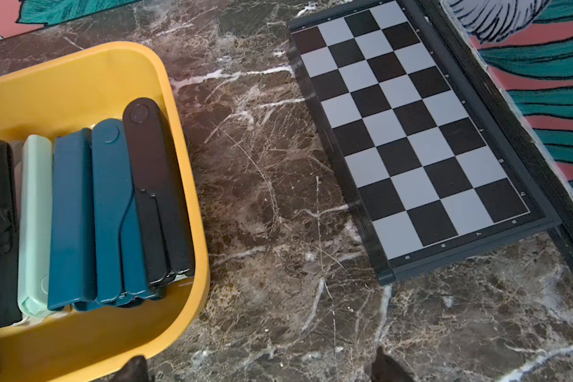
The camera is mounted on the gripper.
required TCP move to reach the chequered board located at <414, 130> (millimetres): 131 to the right; 26 up; 185 forward
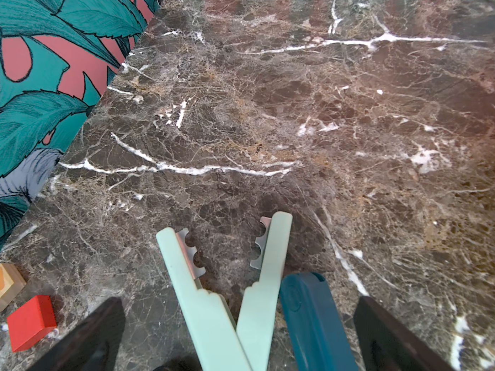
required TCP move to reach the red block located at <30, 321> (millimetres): 180 to the left; 114 down; 70 forward
